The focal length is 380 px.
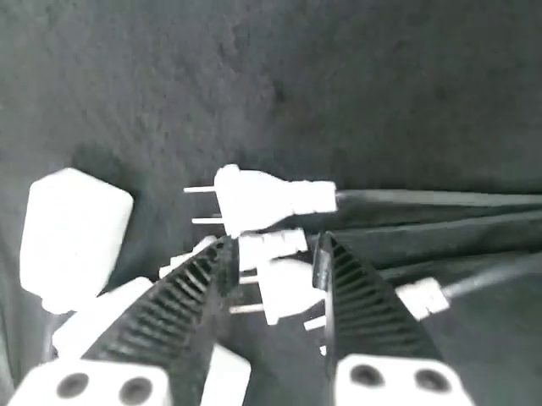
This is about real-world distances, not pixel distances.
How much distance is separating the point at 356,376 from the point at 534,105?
97mm

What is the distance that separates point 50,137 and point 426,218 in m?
0.144

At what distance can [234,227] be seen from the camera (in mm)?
139

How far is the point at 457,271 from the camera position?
140mm

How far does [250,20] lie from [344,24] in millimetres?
29

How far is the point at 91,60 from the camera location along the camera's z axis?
0.136 meters

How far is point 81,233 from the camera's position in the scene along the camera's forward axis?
138 mm

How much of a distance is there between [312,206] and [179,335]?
0.064 meters

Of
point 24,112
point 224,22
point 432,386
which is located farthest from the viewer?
point 24,112

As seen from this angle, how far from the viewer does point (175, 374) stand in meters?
0.079

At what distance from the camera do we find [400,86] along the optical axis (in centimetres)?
12.1

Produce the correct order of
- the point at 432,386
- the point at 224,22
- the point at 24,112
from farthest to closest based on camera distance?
the point at 24,112, the point at 224,22, the point at 432,386

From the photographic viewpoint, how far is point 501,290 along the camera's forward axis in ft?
0.459

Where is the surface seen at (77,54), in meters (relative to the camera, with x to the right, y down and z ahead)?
(-0.066, -0.050, 0.136)

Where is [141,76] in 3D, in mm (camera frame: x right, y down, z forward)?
(-44, -42, 135)

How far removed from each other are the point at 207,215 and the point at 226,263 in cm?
3.5

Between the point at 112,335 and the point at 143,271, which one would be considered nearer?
the point at 112,335

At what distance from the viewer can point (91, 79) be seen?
0.138 metres

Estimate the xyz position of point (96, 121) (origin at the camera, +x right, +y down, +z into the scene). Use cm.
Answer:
(-6.3, -2.8, 14.4)

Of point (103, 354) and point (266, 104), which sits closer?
point (103, 354)

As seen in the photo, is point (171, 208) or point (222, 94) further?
point (171, 208)

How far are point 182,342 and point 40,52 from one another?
0.383 feet

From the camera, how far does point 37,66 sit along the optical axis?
0.460 ft
